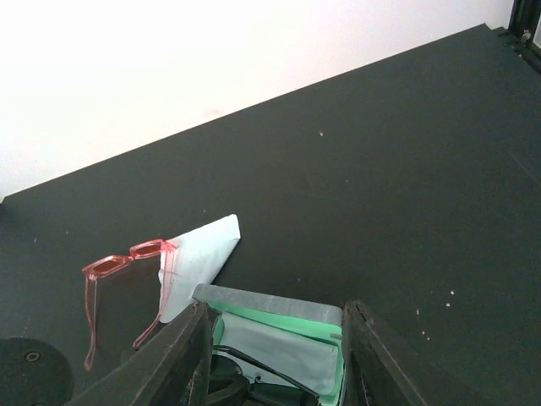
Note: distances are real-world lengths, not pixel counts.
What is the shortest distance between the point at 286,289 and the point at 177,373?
0.35 meters

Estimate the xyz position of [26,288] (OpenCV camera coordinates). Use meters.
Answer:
(-0.431, 0.152, 0.586)

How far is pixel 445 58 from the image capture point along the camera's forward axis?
536 millimetres

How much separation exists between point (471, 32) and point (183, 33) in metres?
0.48

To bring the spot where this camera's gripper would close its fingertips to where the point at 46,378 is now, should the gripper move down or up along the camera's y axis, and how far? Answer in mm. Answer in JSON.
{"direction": "down", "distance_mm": 43}

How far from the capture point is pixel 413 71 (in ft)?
1.79

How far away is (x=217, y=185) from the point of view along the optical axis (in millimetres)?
558

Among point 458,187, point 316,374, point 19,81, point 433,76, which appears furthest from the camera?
point 19,81

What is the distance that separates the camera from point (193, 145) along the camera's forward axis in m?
0.65

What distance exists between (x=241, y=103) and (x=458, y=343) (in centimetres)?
52.5

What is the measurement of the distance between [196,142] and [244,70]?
0.541 ft

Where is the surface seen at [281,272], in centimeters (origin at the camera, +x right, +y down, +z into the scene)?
(1.9, 8.7, 42.2)

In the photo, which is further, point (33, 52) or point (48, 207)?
point (48, 207)

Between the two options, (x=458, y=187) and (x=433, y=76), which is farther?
(x=433, y=76)

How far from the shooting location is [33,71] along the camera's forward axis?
568 millimetres

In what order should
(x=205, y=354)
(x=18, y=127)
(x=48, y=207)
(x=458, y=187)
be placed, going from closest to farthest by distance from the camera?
(x=205, y=354) → (x=458, y=187) → (x=18, y=127) → (x=48, y=207)

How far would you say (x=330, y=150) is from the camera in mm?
513

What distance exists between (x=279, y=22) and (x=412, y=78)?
23.6cm

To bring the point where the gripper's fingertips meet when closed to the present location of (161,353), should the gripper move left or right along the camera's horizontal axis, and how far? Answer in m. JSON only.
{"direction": "left", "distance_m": 0.023}

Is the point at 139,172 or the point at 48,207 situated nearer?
the point at 139,172

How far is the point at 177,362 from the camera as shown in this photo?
0.216 ft

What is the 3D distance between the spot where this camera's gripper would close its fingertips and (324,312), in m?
0.21

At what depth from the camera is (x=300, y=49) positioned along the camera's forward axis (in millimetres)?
568

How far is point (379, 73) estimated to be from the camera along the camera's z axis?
574 millimetres

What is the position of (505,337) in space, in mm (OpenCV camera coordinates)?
(220, 122, 301)

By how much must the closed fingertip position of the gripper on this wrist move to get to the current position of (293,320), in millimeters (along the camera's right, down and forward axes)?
(22, 77, 218)

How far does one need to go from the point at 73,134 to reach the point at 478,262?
0.73 meters
